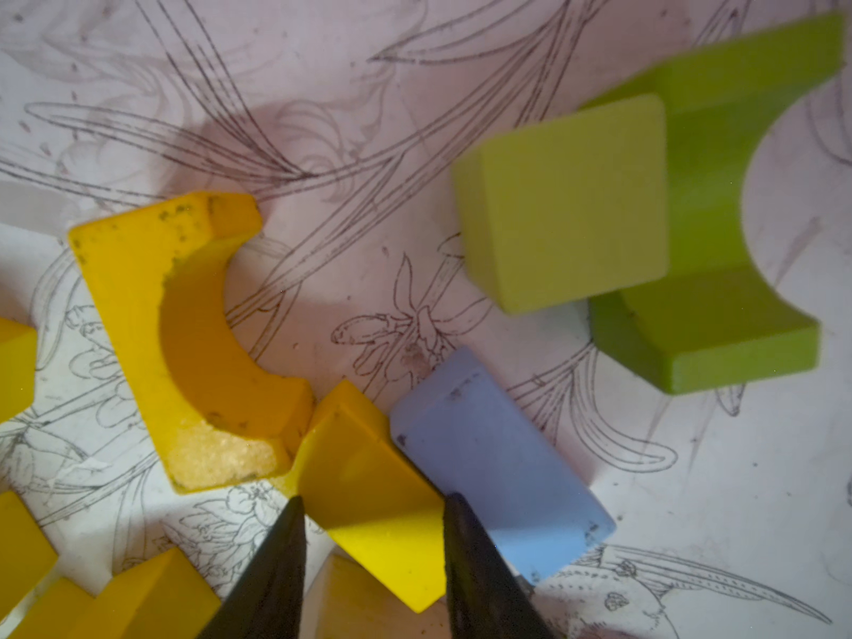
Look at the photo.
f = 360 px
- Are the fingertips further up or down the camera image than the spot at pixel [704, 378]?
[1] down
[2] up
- 1
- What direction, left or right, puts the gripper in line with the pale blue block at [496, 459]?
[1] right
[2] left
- 1
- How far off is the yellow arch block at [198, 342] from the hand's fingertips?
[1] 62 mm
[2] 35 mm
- 1
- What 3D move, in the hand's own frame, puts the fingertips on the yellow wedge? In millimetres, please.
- 5 mm left; 10 mm up; 4 mm forward
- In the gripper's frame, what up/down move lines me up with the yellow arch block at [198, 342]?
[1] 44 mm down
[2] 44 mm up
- 2
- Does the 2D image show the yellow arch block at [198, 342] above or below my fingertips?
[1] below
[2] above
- 2
